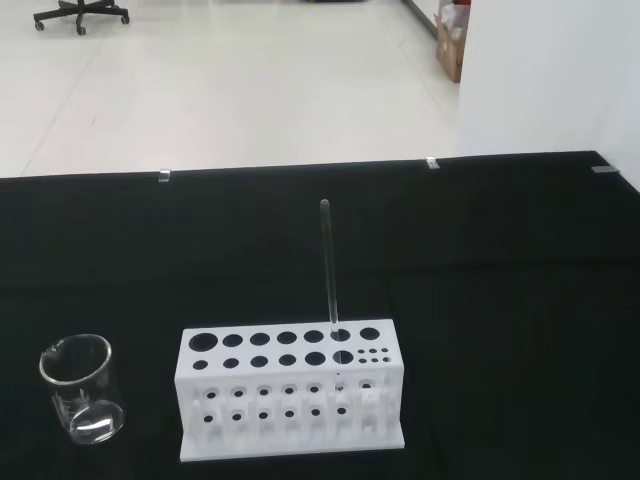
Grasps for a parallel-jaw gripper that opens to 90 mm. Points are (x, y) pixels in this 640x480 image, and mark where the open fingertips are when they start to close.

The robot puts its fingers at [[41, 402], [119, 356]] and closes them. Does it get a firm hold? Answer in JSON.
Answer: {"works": true}

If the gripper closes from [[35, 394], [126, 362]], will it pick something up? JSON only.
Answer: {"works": true}

